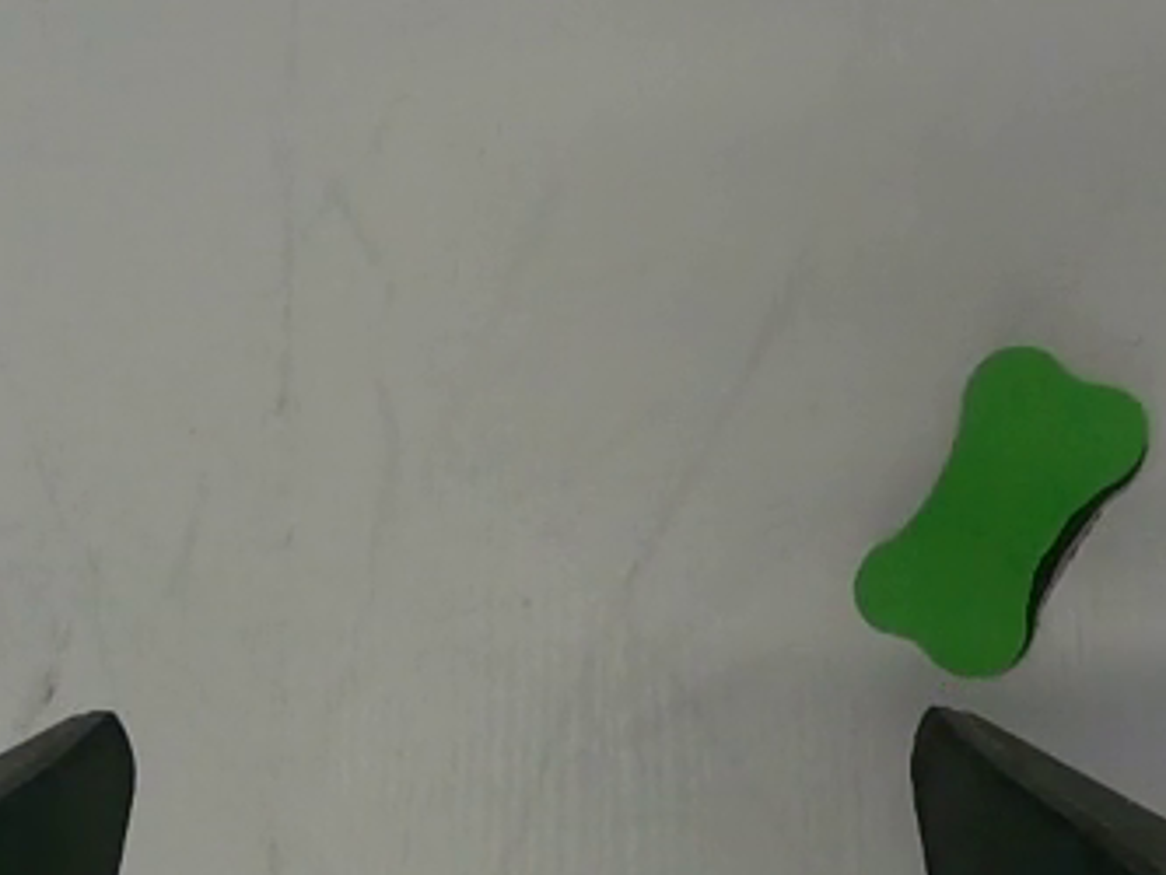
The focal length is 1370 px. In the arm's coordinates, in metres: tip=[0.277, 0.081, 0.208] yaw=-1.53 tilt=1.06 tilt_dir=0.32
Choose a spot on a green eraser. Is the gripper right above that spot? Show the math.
Green eraser: at (1052, 446)
Going straight down, the gripper lands at: (902, 744)
Offset right in the image: about 0.039 m
Offset up in the image: about 0.064 m
Image right, in the arm's axes = (cos(yaw), sin(yaw)) = (cos(-1.53), sin(-1.53)) = (0.041, -0.999)
Image up, in the arm's axes = (-sin(yaw), cos(yaw)) = (0.999, 0.041)
Move = offset right * image right + offset up * image up = 0.039 * (0.041, -0.999) + 0.064 * (0.999, 0.041) = (0.066, -0.036) m
Goal = tip + move = (0.277, 0.081) + (0.066, -0.036) = (0.343, 0.045) m
Length of the move = sqrt(0.066^2 + (-0.036)^2) = 0.075 m
Lined up (within 0.02 m)? 0.075 >= 0.02, so no
